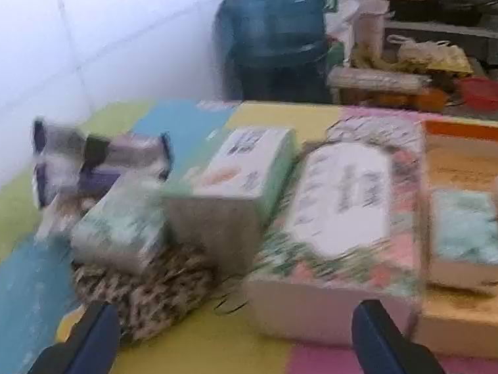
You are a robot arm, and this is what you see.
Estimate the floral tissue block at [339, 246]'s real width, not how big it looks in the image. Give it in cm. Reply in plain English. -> From the image, the width of the floral tissue block at [339, 246] is estimated at 8.3 cm.
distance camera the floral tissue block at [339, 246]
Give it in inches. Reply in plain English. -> The distance from the camera to the floral tissue block at [339, 246] is 7.7 in.
